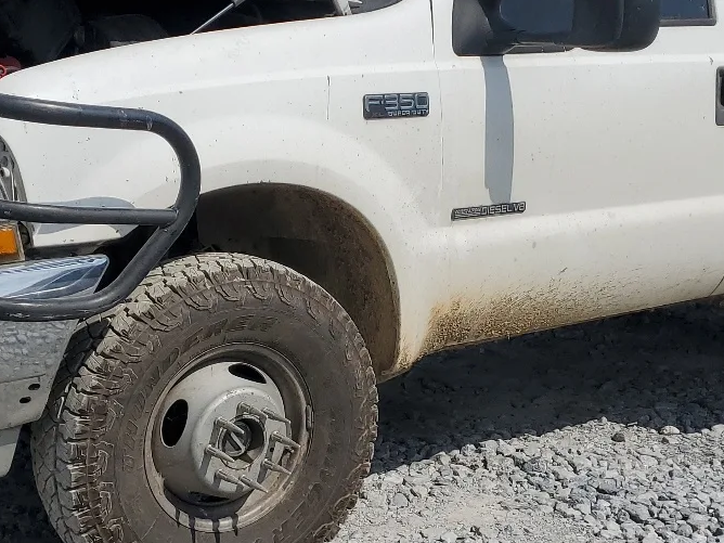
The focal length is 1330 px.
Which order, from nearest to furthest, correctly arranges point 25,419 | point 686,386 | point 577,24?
point 25,419 → point 577,24 → point 686,386

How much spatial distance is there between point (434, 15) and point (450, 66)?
14cm

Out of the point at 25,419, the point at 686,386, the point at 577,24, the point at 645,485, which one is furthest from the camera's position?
the point at 686,386

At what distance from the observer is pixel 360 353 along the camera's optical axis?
338 cm

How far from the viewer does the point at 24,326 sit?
9.30ft

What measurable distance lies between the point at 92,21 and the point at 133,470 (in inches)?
53.8

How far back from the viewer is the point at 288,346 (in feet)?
10.6

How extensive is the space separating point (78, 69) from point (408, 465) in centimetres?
194

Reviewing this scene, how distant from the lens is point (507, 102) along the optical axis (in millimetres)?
3707

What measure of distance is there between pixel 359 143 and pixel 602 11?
718mm

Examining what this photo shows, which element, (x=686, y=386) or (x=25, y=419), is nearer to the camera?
(x=25, y=419)

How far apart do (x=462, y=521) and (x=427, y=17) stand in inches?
57.8

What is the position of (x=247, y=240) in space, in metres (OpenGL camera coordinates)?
(-0.32, 0.09, -3.72)

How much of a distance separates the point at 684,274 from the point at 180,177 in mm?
1980

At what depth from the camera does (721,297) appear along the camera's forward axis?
467 cm

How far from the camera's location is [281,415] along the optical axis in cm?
328

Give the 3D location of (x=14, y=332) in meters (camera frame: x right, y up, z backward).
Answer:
(-0.74, -0.13, -2.82)

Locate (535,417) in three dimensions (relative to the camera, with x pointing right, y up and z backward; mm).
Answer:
(642, -539, -4914)

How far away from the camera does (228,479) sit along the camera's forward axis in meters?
3.18

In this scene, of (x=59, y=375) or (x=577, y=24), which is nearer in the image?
(x=59, y=375)

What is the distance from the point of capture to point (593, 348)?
5.84m
